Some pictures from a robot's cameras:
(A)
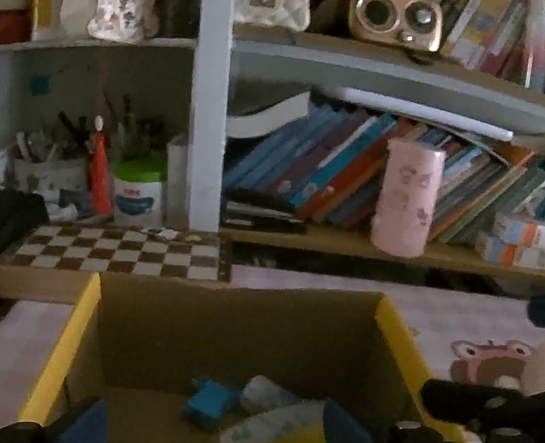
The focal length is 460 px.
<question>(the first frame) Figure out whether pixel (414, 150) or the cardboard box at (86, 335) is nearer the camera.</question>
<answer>The nearer one is the cardboard box at (86, 335).</answer>
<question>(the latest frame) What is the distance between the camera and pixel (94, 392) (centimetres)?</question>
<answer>About 32.8 cm.</answer>
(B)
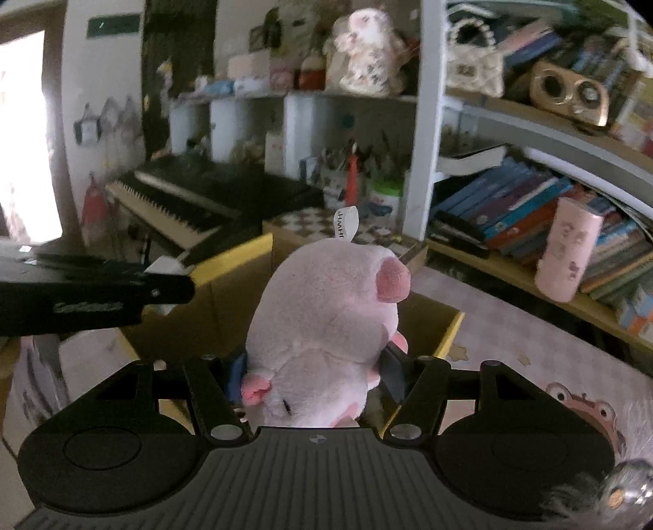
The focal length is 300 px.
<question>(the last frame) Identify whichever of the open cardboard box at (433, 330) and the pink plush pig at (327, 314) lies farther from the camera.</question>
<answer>The open cardboard box is further away.</answer>
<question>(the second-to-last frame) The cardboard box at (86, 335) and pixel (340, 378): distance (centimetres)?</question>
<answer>That's roughly 21.5 cm.</answer>
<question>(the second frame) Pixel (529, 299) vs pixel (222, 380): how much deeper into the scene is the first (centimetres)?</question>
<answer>Something like 38.7 cm.</answer>
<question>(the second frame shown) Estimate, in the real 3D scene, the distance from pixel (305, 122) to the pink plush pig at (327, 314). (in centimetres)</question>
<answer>Close to 79.6 cm.</answer>
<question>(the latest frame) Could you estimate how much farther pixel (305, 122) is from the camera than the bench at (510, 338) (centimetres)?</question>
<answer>Roughly 40.0 cm farther from the camera.</answer>
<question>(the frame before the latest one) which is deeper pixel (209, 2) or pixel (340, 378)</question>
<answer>Pixel (209, 2) is the farther one.</answer>
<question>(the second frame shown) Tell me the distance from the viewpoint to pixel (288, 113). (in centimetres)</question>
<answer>It's 72.6 cm away.</answer>
